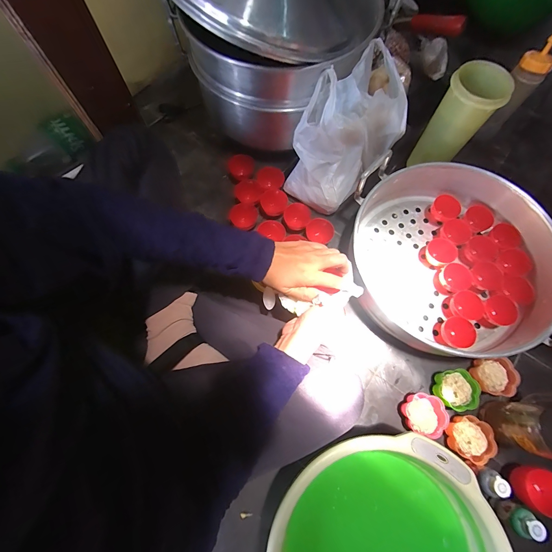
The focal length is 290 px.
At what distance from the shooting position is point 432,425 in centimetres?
47.5

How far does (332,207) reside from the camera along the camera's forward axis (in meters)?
0.59

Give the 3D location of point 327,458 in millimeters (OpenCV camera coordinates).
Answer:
(70, 248, 390)

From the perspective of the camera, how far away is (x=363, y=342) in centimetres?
54.3

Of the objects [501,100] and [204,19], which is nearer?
[204,19]

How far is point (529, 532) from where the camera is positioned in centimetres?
39.1

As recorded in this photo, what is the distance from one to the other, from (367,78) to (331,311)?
0.43 metres

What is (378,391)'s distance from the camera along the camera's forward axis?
518 mm

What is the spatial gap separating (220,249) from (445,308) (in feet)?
1.50

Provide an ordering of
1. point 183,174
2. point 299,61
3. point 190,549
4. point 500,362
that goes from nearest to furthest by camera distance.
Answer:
point 190,549 → point 299,61 → point 500,362 → point 183,174

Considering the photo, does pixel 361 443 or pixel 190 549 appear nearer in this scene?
pixel 190 549

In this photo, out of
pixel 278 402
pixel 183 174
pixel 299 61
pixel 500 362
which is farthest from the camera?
pixel 183 174

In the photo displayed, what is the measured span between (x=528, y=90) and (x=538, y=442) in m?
0.64

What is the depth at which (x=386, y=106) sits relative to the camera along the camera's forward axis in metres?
0.50

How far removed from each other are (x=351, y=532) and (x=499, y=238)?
598 millimetres

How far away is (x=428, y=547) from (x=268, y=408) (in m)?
0.35

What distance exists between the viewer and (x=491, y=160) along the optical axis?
0.69 meters

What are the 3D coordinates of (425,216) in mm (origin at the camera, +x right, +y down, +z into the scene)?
(323, -129, 623)

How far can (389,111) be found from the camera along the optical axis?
51.3 centimetres

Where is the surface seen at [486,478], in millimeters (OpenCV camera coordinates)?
(311, 299, 424)

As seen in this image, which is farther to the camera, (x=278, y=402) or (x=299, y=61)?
(x=299, y=61)

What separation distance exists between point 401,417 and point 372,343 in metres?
0.13

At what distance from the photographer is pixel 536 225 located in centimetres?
52.4
